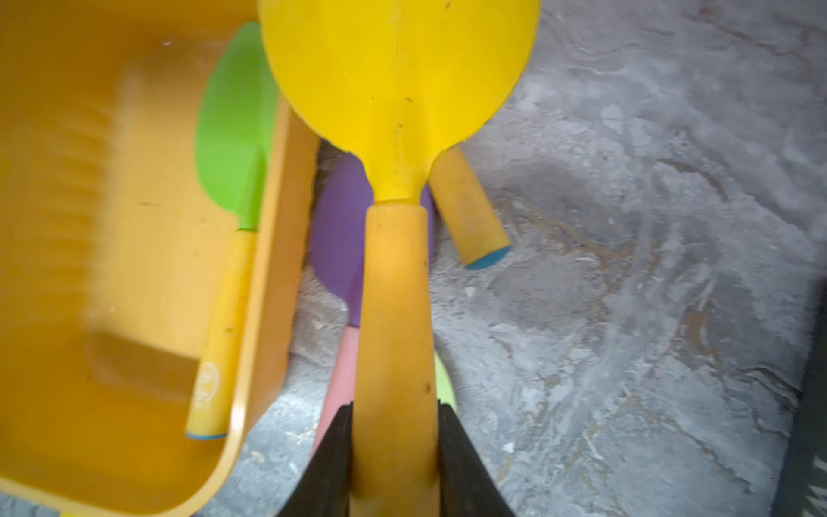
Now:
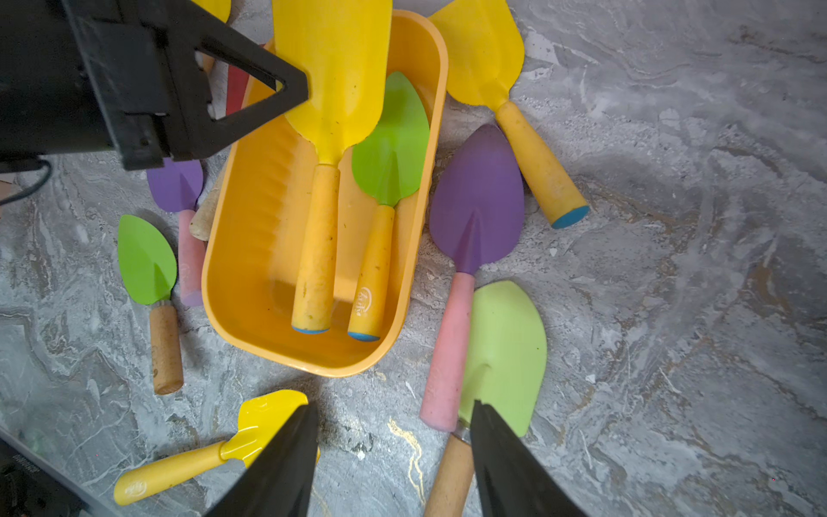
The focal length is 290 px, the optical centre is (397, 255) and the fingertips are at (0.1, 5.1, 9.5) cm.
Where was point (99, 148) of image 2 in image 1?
out of view
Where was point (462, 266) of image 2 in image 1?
[354, 317]
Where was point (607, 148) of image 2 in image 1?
[538, 154]
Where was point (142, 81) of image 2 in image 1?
out of view
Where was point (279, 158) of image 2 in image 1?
[79, 152]
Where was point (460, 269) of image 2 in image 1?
[351, 321]
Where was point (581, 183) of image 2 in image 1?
[505, 200]
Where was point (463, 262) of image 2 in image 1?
[354, 312]
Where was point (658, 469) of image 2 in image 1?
out of view
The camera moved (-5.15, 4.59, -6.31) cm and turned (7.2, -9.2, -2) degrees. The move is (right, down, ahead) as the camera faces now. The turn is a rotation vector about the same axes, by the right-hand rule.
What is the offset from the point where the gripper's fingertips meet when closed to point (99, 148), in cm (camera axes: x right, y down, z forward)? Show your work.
In image 1: out of view, so can't triangulate
Depth by eye ≈ 12.3 cm
Right of the camera ≈ -12.7 cm
Down from the camera ≈ -4.2 cm
Offset = (right, down, depth) − fingertips = (-12.7, -4.2, 12.3) − (0.1, 5.1, 9.5) = (-12.8, -9.3, 2.8) cm
Between the fingers? no
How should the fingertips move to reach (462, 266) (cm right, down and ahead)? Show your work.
In image 1: (354, 317)
Lens distortion: small
Without the rotation = (354, 317) rotated by (-7.2, 9.2, 2) degrees = (397, 355)
Shift in y = 355 − 266 = 89 px
Pixels from centre = 355 − 255 = 100 px
Depth = (focal length × move down − pixels from centre × move ahead) / shift = (290 × 4.59 − 100 × (-6.31)) / 89 = (1331.1 − (-631)) / 89 = 1962.1 / 89 = 22.0 cm
Right of the camera = (x − centre x) × depth / focal length = (462 − 397) × 22.0 / 290 = 4.9 cm
Down from the camera = (y − centre y) × depth / focal length = (266 − 255) × 22.0 / 290 = 0.8 cm
Offset = (right, down, depth) − fingertips = (4.9, 0.8, 22.0) − (0.1, 5.1, 9.5) = (4.8, -4.3, 12.5) cm
Between the fingers? no
